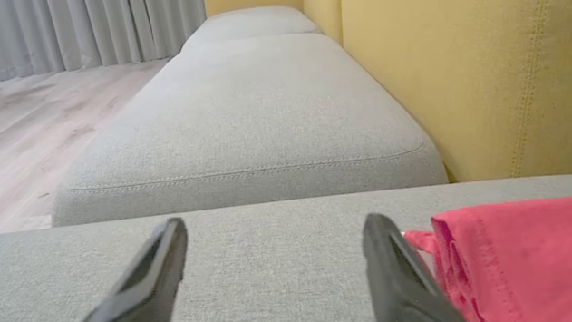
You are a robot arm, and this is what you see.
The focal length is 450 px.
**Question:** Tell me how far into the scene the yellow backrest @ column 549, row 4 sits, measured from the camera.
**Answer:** Approximately 47.8 centimetres.

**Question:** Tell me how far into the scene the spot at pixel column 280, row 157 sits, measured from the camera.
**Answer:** Approximately 59.4 centimetres.

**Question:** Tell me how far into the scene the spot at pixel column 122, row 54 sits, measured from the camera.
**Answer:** Approximately 358.1 centimetres.

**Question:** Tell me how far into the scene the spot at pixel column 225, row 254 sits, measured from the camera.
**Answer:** Approximately 32.4 centimetres.

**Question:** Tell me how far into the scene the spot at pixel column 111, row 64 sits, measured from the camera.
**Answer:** Approximately 359.5 centimetres.

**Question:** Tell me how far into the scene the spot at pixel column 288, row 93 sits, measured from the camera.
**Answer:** Approximately 78.6 centimetres.

